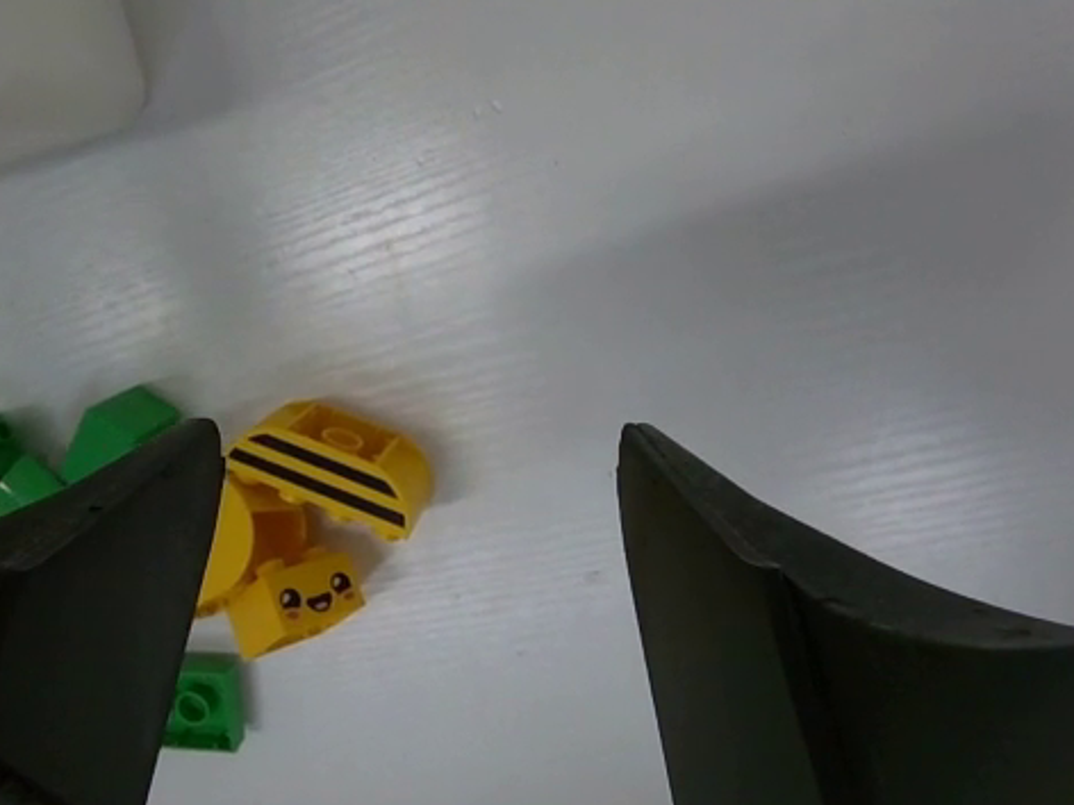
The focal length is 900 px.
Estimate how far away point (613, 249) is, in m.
0.271
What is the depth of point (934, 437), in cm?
26.2
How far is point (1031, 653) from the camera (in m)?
0.043
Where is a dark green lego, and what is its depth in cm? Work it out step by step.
Pixel: (205, 721)
Opposite edges: (203, 748), (209, 655)
Size in pixels = √((209 - 203)² + (748 - 655)²) = 93 px
True size ≈ 3.5 cm
Depth = focal length × true size / size in pixels = 900 × 3.5 / 93 = 33.9 cm
